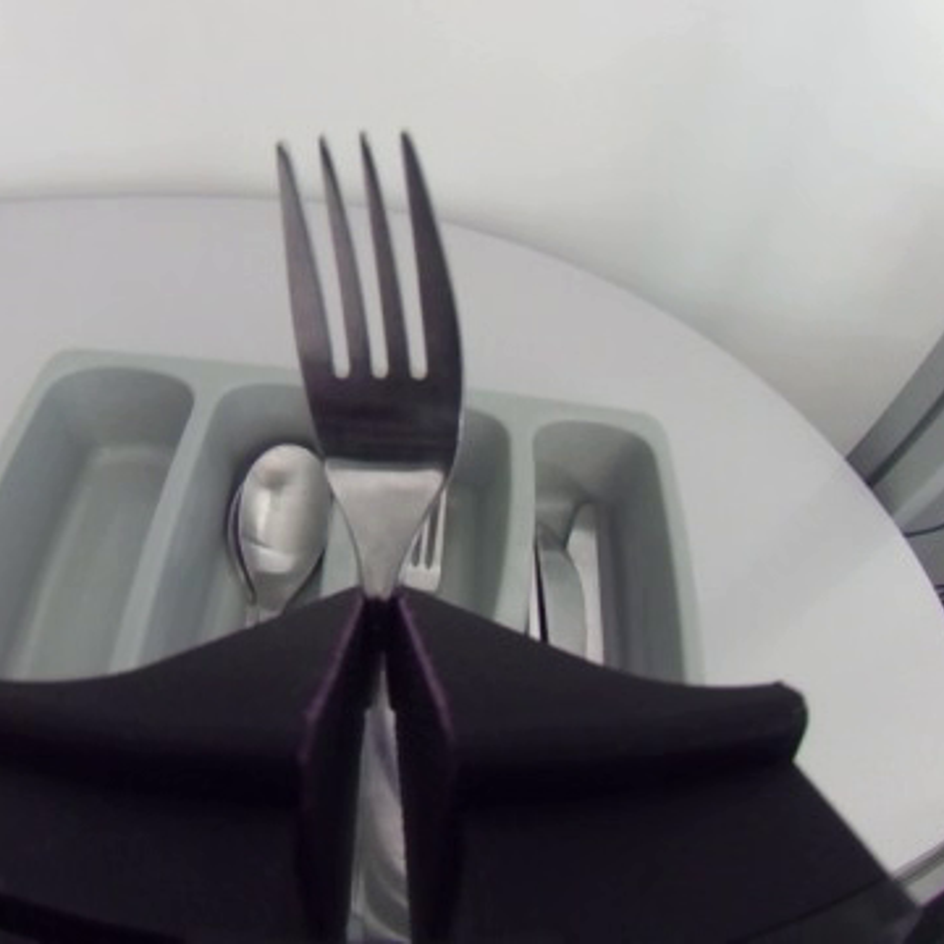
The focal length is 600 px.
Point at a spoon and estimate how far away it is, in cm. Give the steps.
Pixel: (281, 502)
Opposite edges: (262, 454), (298, 589)
Apparent size = √((298 − 262)² + (589 − 454)²) = 140 px
Actual size ≈ 5.9 cm
Distance = focal length × actual size / apparent size = 600 × 5.9 / 140 = 25.3 cm
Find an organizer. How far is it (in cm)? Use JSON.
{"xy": [87, 586], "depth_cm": 23.9}
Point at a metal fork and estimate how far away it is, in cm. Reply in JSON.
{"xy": [386, 418], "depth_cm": 10.3}
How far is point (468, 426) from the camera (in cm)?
24.8
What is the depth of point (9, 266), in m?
0.393
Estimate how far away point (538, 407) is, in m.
0.246
